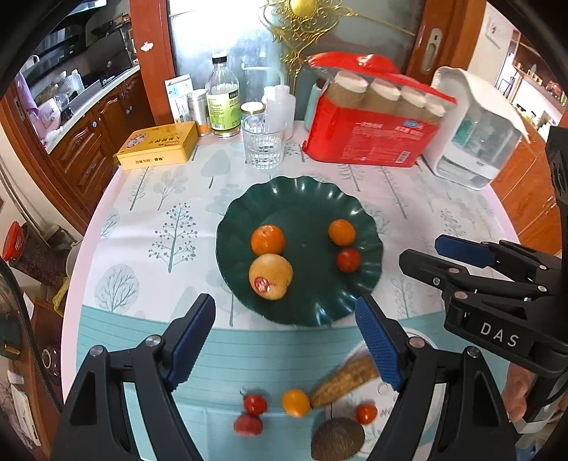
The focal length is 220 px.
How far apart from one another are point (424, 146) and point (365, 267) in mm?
332

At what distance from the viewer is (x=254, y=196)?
0.344 m

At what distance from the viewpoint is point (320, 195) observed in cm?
35.9

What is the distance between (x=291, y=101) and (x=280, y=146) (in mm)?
118

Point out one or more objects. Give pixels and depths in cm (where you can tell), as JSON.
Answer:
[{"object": "red tomato", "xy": [349, 259], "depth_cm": 28.9}, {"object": "dark green scalloped plate", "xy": [312, 198], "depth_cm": 35.9}, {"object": "brown round fruit", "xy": [337, 440]}, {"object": "ribbed glass", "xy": [263, 147]}, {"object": "yellow tin", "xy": [158, 145], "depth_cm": 37.3}, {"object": "white appliance", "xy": [476, 131]}]

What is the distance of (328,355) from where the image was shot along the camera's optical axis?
0.249m

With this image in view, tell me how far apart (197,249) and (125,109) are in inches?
65.95

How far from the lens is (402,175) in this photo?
438mm

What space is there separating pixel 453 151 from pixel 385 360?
528 mm

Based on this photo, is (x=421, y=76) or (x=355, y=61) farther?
(x=421, y=76)

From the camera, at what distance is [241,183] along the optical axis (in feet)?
1.265

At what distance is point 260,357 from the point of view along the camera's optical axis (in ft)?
0.799

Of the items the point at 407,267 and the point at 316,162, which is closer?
the point at 407,267

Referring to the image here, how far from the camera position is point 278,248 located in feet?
0.940

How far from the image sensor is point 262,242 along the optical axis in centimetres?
28.2

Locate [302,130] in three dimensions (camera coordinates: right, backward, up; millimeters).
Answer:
(48, -495, 275)

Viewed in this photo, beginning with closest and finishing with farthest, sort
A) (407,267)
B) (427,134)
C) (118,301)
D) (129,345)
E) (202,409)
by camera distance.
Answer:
(407,267) < (202,409) < (129,345) < (118,301) < (427,134)

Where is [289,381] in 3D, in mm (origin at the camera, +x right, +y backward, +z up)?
(9, -230, -175)
